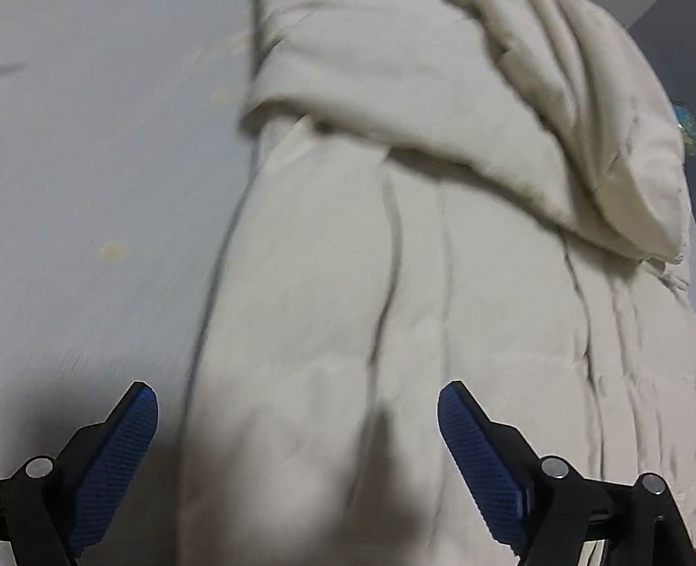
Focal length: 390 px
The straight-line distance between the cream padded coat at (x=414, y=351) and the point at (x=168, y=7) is 29.3 cm.
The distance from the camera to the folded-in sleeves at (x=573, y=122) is 22.1 cm.
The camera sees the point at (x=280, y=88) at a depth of 16.8 cm.
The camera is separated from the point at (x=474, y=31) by 24.3 cm.
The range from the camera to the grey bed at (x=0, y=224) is 12.7 cm.
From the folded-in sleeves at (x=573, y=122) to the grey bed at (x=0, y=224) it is 34.2 cm.
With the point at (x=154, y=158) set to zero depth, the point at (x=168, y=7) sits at 5.1 cm.
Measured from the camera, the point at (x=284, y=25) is 18.3 cm away.
